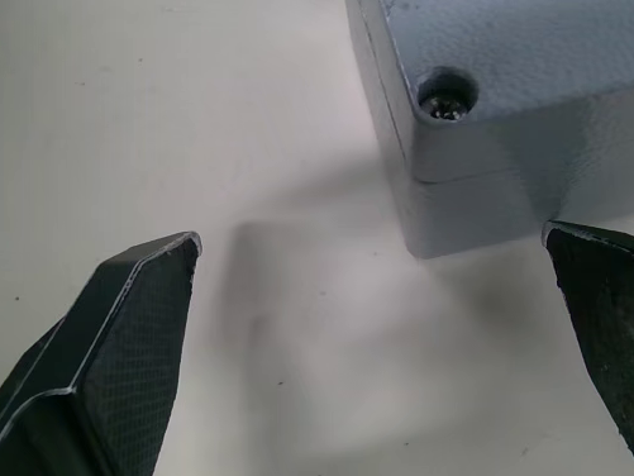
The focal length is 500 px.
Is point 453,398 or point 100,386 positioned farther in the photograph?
point 453,398

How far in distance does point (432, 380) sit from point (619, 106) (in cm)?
6.3

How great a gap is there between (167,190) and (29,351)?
0.07 m

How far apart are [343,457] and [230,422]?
25 mm

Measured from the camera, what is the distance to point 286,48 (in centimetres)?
13.7

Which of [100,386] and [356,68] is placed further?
[356,68]

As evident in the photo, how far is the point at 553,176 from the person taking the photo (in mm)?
79

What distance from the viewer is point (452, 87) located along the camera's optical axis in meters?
0.06

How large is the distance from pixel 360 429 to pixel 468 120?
0.223 ft

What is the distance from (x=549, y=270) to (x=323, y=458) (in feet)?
0.20

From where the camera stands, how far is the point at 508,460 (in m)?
0.09

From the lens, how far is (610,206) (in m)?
0.10

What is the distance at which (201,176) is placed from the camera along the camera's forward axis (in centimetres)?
12.8

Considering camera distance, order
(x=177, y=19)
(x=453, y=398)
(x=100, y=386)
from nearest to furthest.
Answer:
(x=100, y=386), (x=453, y=398), (x=177, y=19)

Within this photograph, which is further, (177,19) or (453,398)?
(177,19)

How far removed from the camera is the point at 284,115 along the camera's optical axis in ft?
0.43

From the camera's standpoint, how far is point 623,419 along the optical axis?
0.246ft

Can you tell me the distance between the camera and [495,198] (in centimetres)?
8.4

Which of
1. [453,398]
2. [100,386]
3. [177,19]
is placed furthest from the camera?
[177,19]

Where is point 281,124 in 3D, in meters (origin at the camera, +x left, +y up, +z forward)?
(0.009, 0.030, 0.130)

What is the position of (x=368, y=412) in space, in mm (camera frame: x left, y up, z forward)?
(-11, -36, 103)

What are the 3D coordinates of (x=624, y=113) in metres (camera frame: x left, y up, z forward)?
(-0.042, 0.017, 0.065)

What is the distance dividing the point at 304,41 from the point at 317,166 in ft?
0.13
